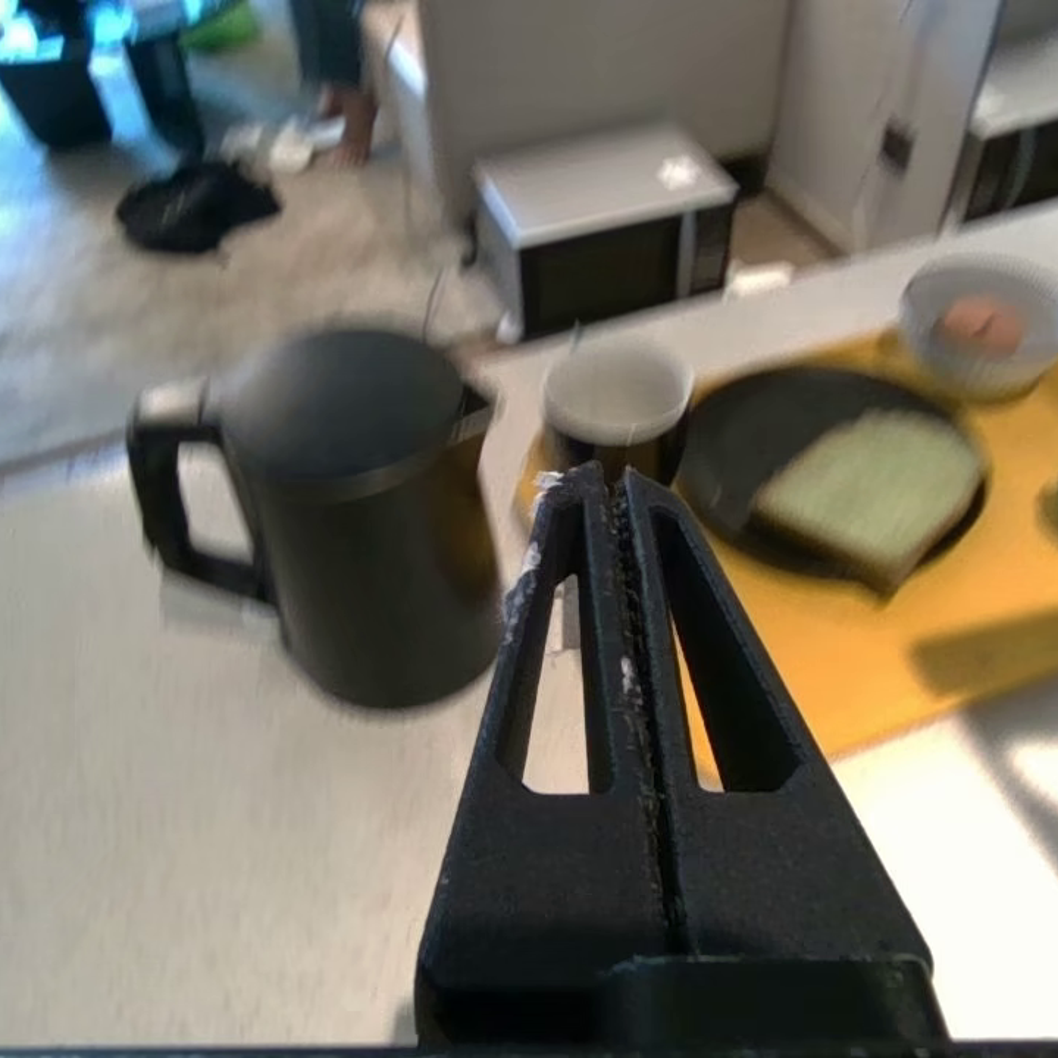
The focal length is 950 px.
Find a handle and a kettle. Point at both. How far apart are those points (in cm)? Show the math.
Handle: pixel (172, 420), depth ≈ 44.7 cm
Kettle: pixel (348, 416), depth ≈ 43.9 cm
Difference in the image plane ≈ 8.5 cm
Depth difference = 44.7 - 43.9 = 0.8 cm
Straight-line distance = √(difference in the image plane² + depth difference²) = √(8.5² + 0.8²) = 8.5 cm
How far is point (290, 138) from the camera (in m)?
2.76
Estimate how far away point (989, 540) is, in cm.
61.6
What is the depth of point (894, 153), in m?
1.97
